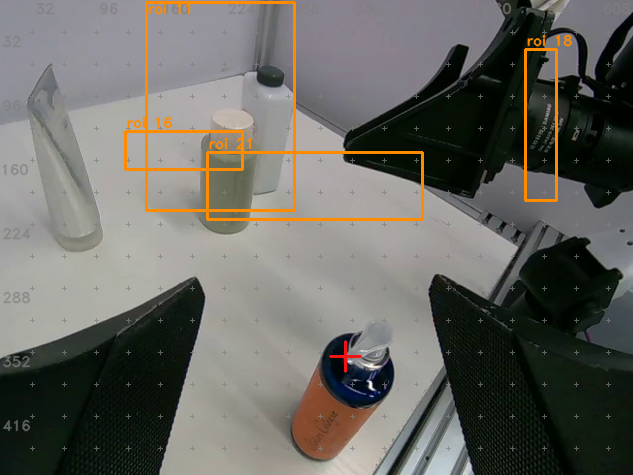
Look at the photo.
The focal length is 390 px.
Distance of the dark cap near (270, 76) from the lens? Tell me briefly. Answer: It's about 19.5 inches away.
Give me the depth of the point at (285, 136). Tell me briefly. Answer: Roughly 21.3 inches.
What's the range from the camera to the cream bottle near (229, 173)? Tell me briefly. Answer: About 17.8 inches from the camera.
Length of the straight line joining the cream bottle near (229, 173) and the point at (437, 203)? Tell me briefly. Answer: Estimated: 15.9 inches.
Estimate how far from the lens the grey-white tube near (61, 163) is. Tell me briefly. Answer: Approximately 14.1 inches.
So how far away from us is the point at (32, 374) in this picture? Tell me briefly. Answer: Estimated at 2.5 inches.
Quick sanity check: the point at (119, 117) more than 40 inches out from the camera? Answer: no
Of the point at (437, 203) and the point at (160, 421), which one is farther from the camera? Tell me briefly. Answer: Probably the point at (437, 203).
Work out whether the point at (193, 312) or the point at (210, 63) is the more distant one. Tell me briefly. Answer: The point at (210, 63), by depth.
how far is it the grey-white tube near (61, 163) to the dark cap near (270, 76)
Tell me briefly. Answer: About 10.4 inches.
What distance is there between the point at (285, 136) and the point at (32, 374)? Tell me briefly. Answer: About 20.0 inches.
